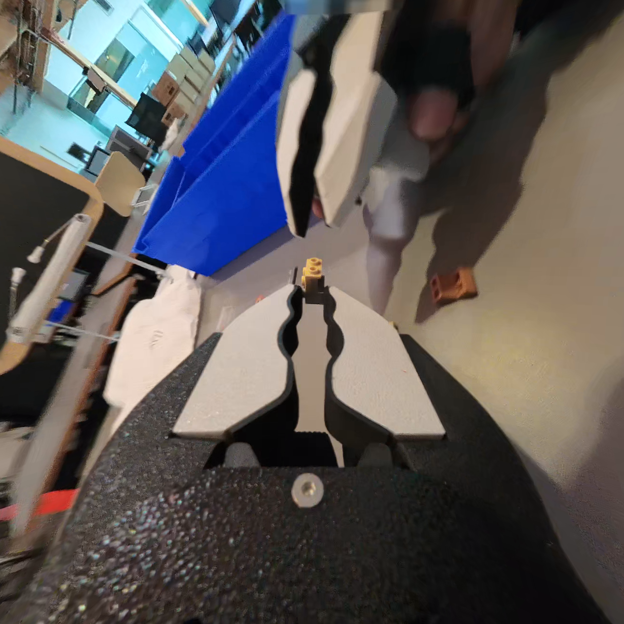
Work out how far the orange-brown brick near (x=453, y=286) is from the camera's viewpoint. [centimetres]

I'd say 15.3 centimeters.

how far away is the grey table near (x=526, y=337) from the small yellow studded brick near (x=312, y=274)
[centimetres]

10.8 centimeters or so.

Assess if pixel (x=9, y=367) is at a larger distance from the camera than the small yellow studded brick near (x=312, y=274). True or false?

true

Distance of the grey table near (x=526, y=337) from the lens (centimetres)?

The depth is 12.6 centimeters.

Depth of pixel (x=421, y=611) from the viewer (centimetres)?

About 3.7 centimeters.

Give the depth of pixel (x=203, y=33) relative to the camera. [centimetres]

Close to 484.2 centimeters.

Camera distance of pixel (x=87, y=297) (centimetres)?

Somewhere near 324.7 centimeters.

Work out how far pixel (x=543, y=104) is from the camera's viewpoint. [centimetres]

Estimated at 16.7 centimeters.

